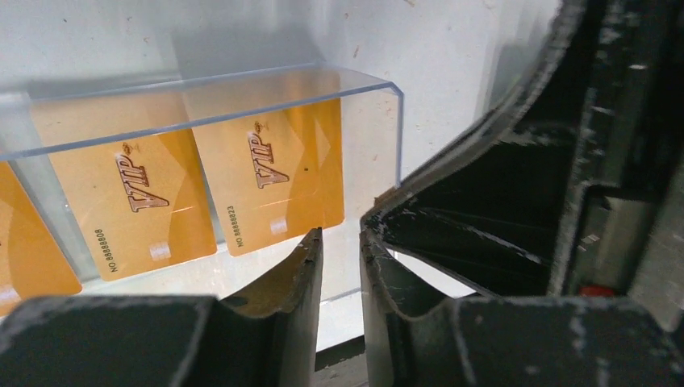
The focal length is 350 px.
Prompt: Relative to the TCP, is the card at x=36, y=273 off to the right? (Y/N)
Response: N

